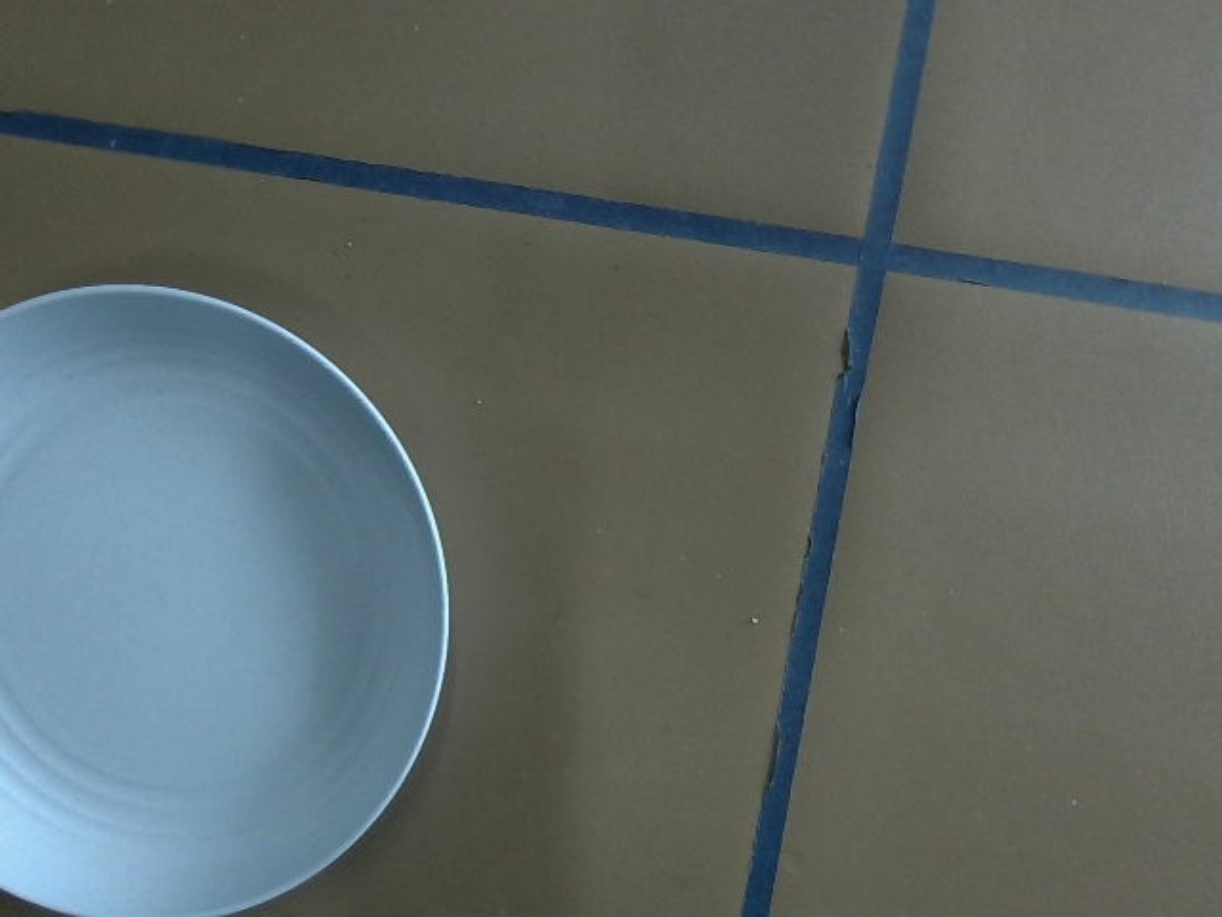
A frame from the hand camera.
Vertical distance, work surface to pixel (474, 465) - 0.0 centimetres
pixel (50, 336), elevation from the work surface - 2.2 centimetres
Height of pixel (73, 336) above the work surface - 2.0 centimetres
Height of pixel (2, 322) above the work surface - 2.8 centimetres
